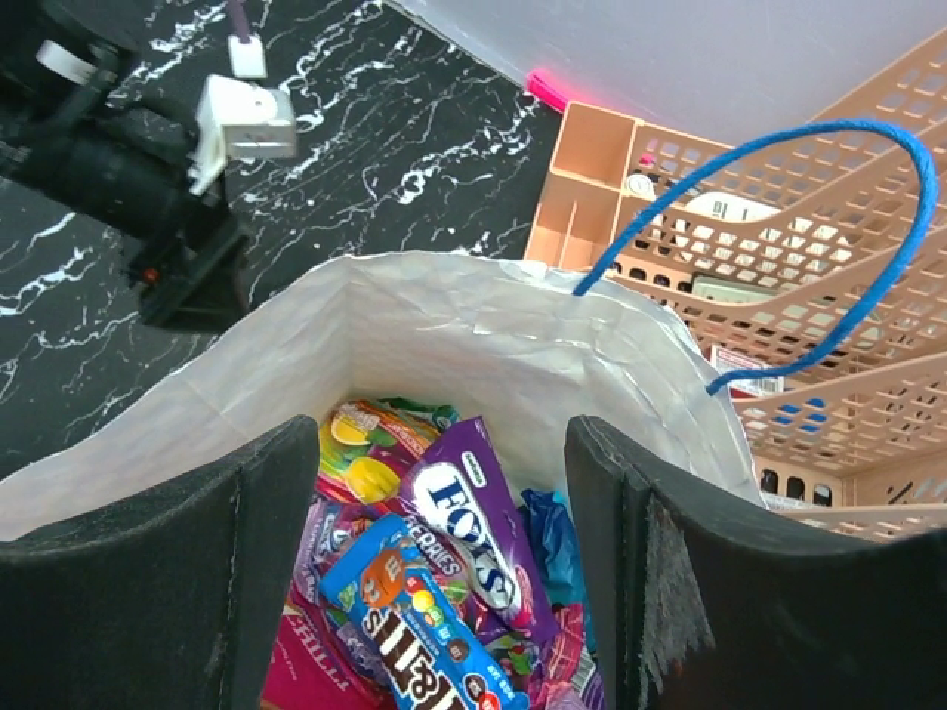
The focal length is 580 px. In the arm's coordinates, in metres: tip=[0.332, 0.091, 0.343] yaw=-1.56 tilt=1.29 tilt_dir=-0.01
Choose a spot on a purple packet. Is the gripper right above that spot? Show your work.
Purple packet: pixel (455, 488)
Spot straight below the gripper: (426, 527)
Gap right in the image ≈ 0.016 m
Gap up in the image ≈ 0.022 m
Image right, in the arm's axes = (cos(yaw), sin(yaw)) = (cos(-1.56), sin(-1.56)) = (0.011, -1.000)
Image up, in the arm's axes = (-sin(yaw), cos(yaw)) = (1.000, 0.011)
Move = gap right * image right + gap up * image up = 0.016 * (0.011, -1.000) + 0.022 * (1.000, 0.011) = (0.022, -0.016) m
New position = tip + move = (0.332, 0.091) + (0.022, -0.016) = (0.354, 0.075) m
Length of the move = sqrt(0.022^2 + (-0.016)^2) = 0.027 m
Lined up (within 0.02 m)? 0.027 >= 0.02, so no
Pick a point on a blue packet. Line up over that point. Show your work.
Blue packet: pixel (382, 585)
Spot straight below the gripper: (426, 527)
Gap right in the image ≈ -0.023 m
Gap up in the image ≈ -0.031 m
Image right, in the arm's axes = (cos(yaw), sin(yaw)) = (cos(-1.56), sin(-1.56)) = (0.011, -1.000)
Image up, in the arm's axes = (-sin(yaw), cos(yaw)) = (1.000, 0.011)
Move = gap right * image right + gap up * image up = -0.023 * (0.011, -1.000) + (-0.031) * (1.000, 0.011) = (-0.031, 0.023) m
New position = tip + move = (0.332, 0.091) + (-0.031, 0.023) = (0.301, 0.114) m
Length of the move = sqrt((-0.031)^2 + 0.023^2) = 0.039 m
Lined up to begin with (within 0.02 m)? 0.039 >= 0.02, so no
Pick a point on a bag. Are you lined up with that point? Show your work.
Bag: pixel (494, 339)
Spot straight below the gripper: (426, 527)
Gap right in the image ≈ 0.030 m
Gap up in the image ≈ 0.077 m
Image right, in the arm's axes = (cos(yaw), sin(yaw)) = (cos(-1.56), sin(-1.56)) = (0.011, -1.000)
Image up, in the arm's axes = (-sin(yaw), cos(yaw)) = (1.000, 0.011)
Move = gap right * image right + gap up * image up = 0.030 * (0.011, -1.000) + 0.077 * (1.000, 0.011) = (0.077, -0.029) m
New position = tip + move = (0.332, 0.091) + (0.077, -0.029) = (0.409, 0.062) m
Length of the move = sqrt(0.077^2 + (-0.029)^2) = 0.082 m
Lined up (within 0.02 m)? 0.082 >= 0.02, so no
